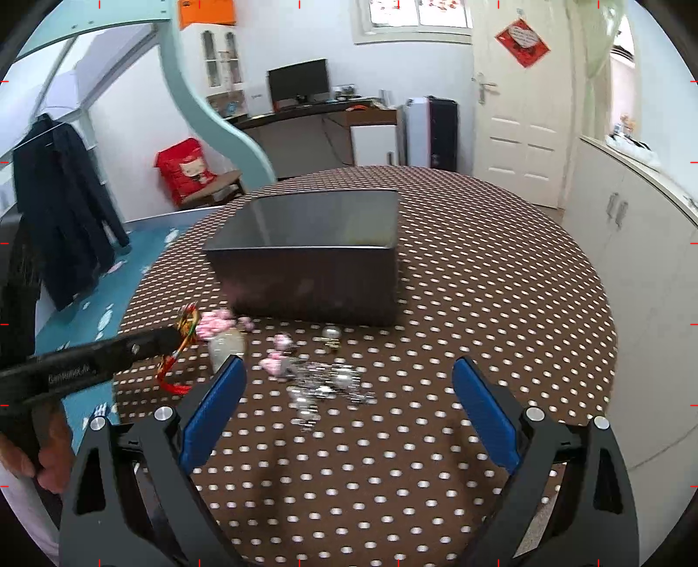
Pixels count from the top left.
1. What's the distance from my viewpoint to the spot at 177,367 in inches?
7.2 inches.
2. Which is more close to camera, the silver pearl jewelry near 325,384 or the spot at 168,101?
The silver pearl jewelry near 325,384.
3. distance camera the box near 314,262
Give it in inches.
6.6 inches.
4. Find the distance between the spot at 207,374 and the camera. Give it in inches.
7.0 inches.
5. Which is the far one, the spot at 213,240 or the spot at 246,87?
The spot at 246,87.
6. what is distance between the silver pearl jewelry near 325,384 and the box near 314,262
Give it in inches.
3.1 inches.
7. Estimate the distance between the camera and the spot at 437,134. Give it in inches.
56.3 inches.
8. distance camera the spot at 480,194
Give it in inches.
14.1 inches.
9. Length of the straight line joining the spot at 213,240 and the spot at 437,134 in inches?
65.7 inches.
